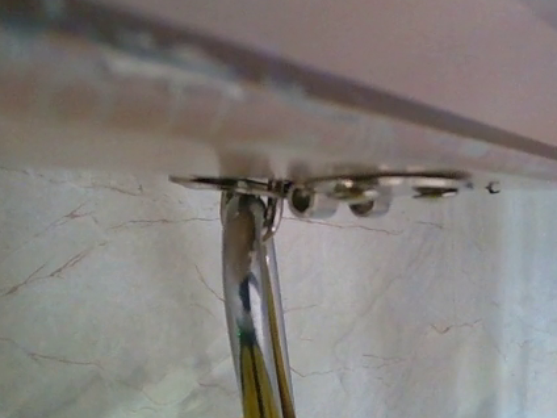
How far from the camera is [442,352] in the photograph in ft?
0.81

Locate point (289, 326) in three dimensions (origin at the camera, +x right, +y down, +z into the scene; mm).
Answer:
(4, 37, 159)

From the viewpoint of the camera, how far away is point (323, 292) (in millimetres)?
171

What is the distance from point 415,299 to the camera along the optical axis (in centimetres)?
22.2

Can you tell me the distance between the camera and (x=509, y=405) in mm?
339

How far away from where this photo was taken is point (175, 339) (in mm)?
127

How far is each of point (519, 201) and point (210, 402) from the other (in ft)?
0.83

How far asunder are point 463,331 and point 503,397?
0.10 meters

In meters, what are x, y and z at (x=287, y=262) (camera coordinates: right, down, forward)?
(0.003, 0.016, 0.156)

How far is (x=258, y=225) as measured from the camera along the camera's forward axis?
0.07m

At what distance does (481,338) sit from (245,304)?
260 mm

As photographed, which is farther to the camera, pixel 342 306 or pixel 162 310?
pixel 342 306

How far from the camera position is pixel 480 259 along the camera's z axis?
0.903 ft

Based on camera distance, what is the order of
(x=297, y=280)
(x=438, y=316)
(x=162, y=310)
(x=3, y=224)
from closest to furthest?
1. (x=3, y=224)
2. (x=162, y=310)
3. (x=297, y=280)
4. (x=438, y=316)

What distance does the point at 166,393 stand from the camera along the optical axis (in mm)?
126

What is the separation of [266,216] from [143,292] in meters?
0.06

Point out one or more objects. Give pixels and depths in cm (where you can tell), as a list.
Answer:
- silvery shackle (246, 305): 6.5 cm
- metal hasp (326, 184)

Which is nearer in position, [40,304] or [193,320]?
[40,304]
